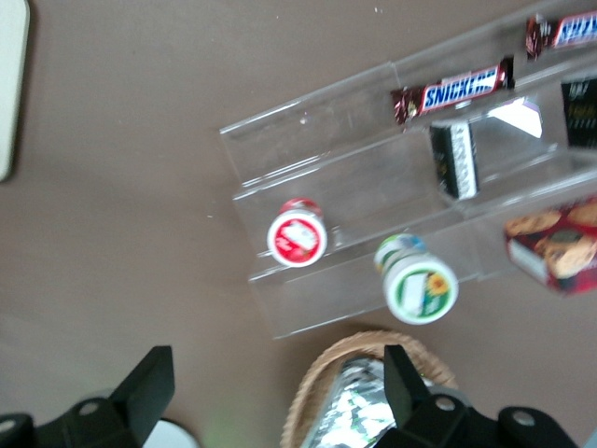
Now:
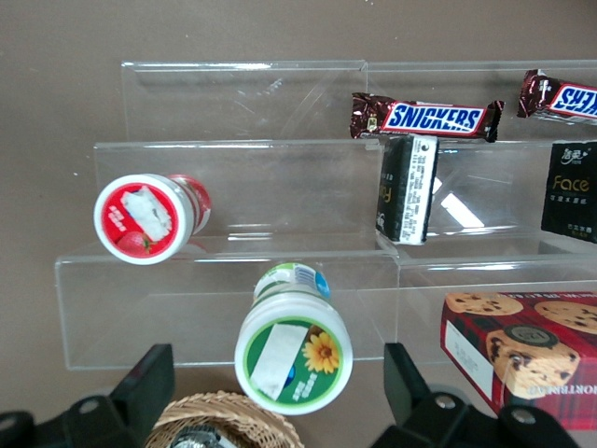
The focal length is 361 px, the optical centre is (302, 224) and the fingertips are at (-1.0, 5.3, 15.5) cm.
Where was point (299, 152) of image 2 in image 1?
[368, 154]
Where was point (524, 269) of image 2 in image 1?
[557, 189]
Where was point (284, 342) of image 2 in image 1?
[414, 285]
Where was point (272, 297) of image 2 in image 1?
[397, 263]
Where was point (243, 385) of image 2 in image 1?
[400, 313]
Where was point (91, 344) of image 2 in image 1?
[283, 321]
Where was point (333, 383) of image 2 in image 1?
[448, 298]
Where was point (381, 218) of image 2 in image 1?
[442, 185]
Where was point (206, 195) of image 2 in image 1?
[317, 207]
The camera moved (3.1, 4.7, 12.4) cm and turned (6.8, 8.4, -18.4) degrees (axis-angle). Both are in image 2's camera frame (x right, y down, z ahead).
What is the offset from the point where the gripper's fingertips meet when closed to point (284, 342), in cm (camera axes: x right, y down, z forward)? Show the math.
In image 1: (414, 285)
Lens distortion: small
Corrected for the turn = (414, 285) rotated by (-6.8, -8.4, 18.4) degrees = (330, 351)
Disparity in x = 330 − 284 = 46 px
Pixels from centre = 330 − 302 = 28 px
Depth = (focal length × move right − pixels from centre × move ahead) ÷ disparity = (361 × 3.1 − 28 × 12.4) ÷ 46 = (1119.1 − 347.2) ÷ 46 = 771.9 ÷ 46 = 16.8 cm
Right of the camera = (x − centre x) × depth ÷ focal length = (284 − 302) × 16.8 ÷ 361 = -0.8 cm
Down from the camera = (y − centre y) × depth ÷ focal length = (342 − 224) × 16.8 ÷ 361 = 5.5 cm
Offset = (right, down, depth) − fingertips = (-0.8, 5.5, 16.8) − (-1.0, 5.3, 15.5) = (0.2, 0.2, 1.3) cm
Would the fingertips close on that exact spot? maybe
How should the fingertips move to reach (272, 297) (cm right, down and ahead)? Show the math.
In image 1: (397, 263)
Lens distortion: small
Corrected for the turn = (397, 263) rotated by (-6.8, -8.4, 18.4) degrees = (321, 325)
Disparity in x = 321 − 272 = 49 px
Pixels from centre = 321 − 302 = 19 px
Depth = (focal length × move right − pixels from centre × move ahead) ÷ disparity = (361 × 3.1 − 19 × 12.4) ÷ 49 = (1119.1 − 235.6) ÷ 49 = 883.5 ÷ 49 = 18.0 cm
Right of the camera = (x − centre x) × depth ÷ focal length = (272 − 302) × 18.0 ÷ 361 = -1.5 cm
Down from the camera = (y − centre y) × depth ÷ focal length = (297 − 224) × 18.0 ÷ 361 = 3.6 cm
Offset = (right, down, depth) − fingertips = (-1.5, 3.6, 18.0) − (-1.0, 5.3, 15.5) = (-0.5, -1.7, 2.5) cm
Would the fingertips close on that exact spot? no
